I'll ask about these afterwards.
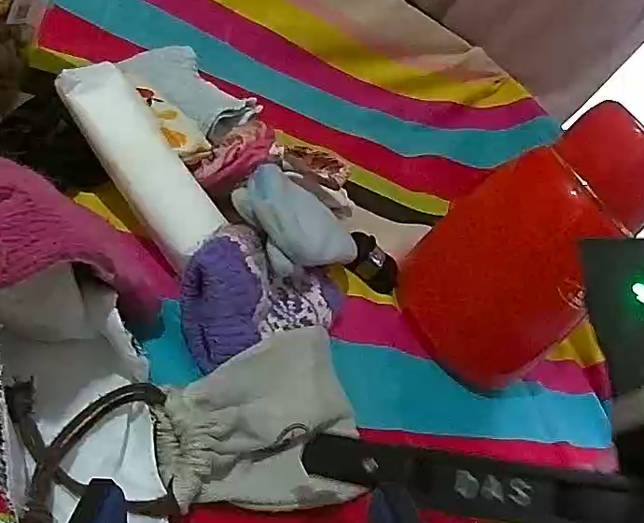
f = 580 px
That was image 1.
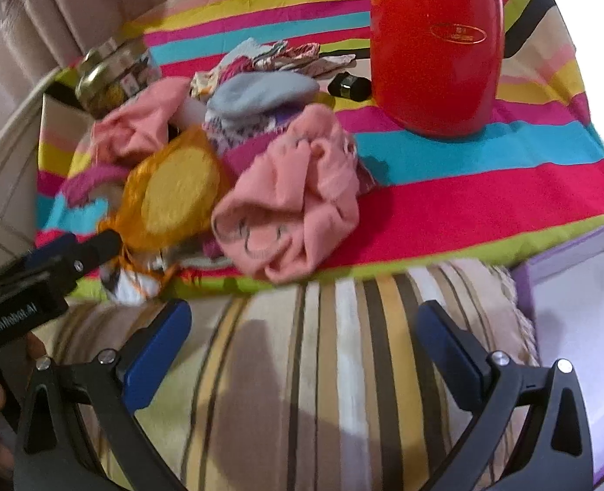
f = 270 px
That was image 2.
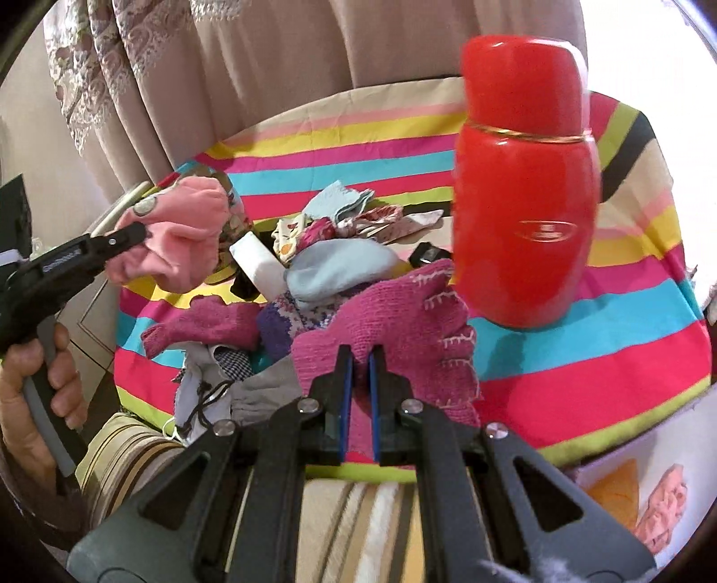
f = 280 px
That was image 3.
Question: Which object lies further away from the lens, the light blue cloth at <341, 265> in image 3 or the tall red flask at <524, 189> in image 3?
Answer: The light blue cloth

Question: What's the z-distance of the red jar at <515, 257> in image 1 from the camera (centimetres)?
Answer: 38.2 cm

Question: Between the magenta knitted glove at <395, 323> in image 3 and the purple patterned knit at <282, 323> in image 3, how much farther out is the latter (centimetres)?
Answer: 12.8 cm

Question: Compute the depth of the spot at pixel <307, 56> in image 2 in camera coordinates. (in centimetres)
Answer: 26.8 cm

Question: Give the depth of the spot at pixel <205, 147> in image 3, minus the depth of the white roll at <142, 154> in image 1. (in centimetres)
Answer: 26.2 cm

